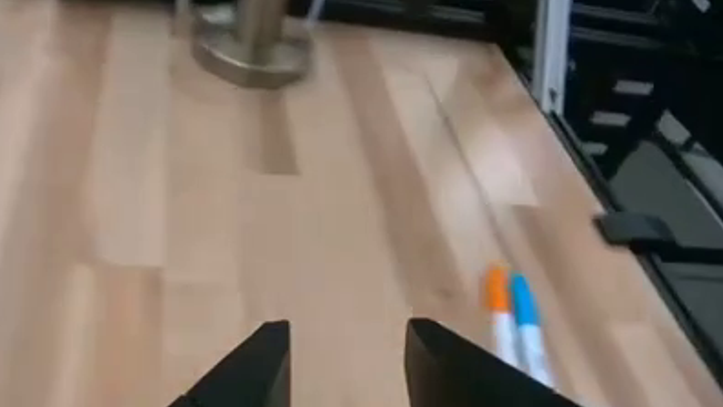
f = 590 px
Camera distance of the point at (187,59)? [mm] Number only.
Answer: 453
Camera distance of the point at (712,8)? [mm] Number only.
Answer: 667
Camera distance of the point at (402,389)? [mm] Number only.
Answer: 296
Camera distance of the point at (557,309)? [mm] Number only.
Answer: 370
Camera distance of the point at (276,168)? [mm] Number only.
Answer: 390
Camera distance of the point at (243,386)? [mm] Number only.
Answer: 74
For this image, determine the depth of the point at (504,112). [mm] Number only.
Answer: 524
